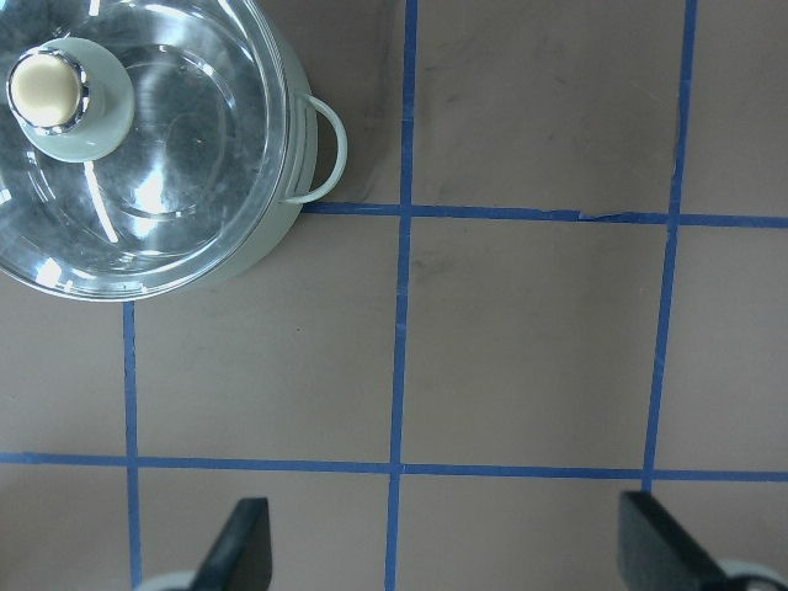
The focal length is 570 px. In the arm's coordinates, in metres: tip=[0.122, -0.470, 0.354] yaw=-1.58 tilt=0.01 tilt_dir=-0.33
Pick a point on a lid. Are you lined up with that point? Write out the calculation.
Lid: pixel (132, 222)
Spot straight below the gripper: (410, 327)
Error right in the image ≈ -0.200 m
Error up in the image ≈ 0.093 m
Image right, in the arm's axes = (cos(yaw), sin(yaw)) = (cos(-1.58), sin(-1.58)) = (-0.009, -1.000)
Image up, in the arm's axes = (-sin(yaw), cos(yaw)) = (1.000, -0.009)
Move = error right × image right + error up × image up = -0.200 × (-0.009, -1.000) + 0.093 × (1.000, -0.009) = (0.095, 0.199) m
New position = tip + move = (0.122, -0.470) + (0.095, 0.199) = (0.217, -0.271) m
Distance to move = √(0.095² + 0.199²) = 0.221 m
Lined up (within 0.02 m)? 0.221 ≥ 0.02, so no
